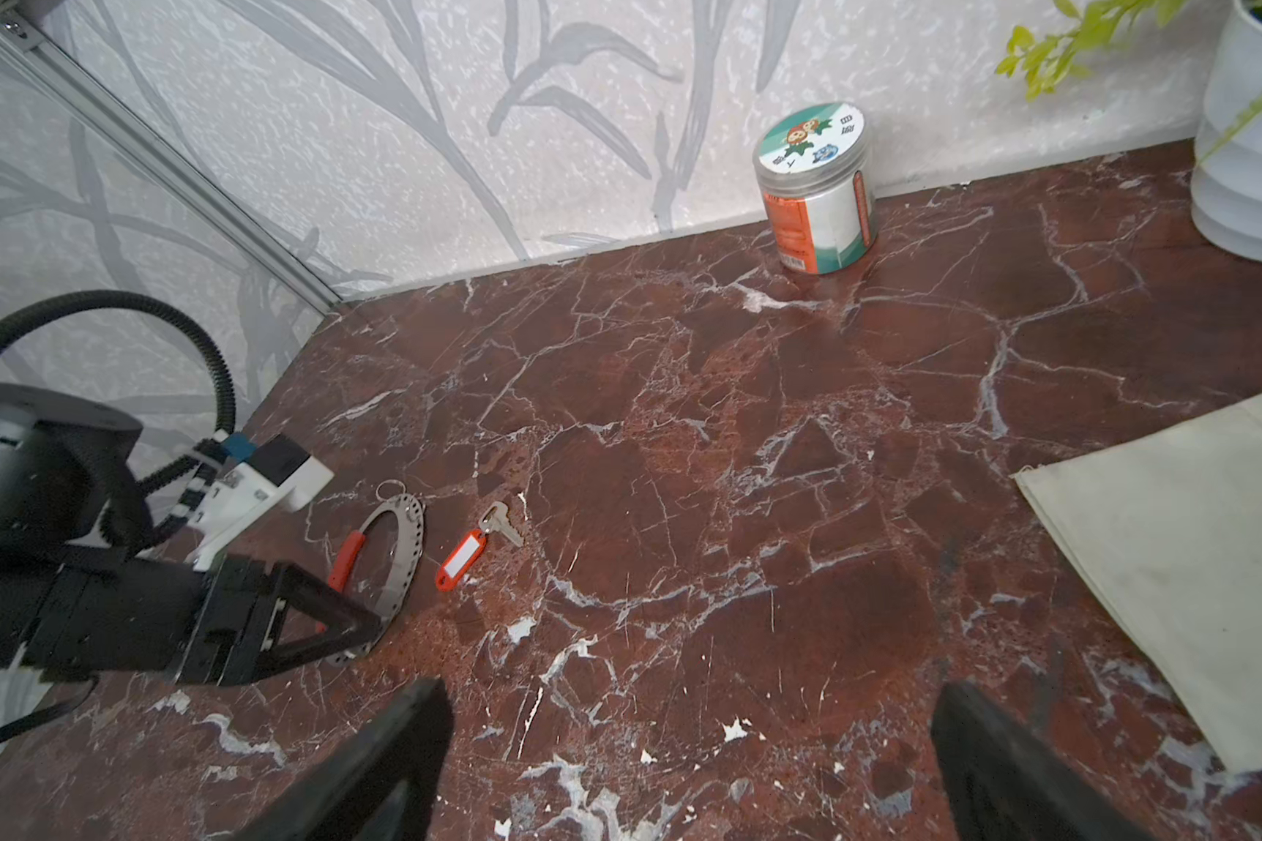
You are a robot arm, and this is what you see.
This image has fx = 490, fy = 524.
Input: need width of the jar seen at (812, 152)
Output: 7.2 centimetres
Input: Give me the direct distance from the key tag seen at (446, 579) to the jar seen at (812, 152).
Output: 39.7 centimetres
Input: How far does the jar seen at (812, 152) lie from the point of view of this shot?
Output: 34.6 centimetres
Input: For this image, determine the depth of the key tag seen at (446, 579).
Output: 37.6 centimetres
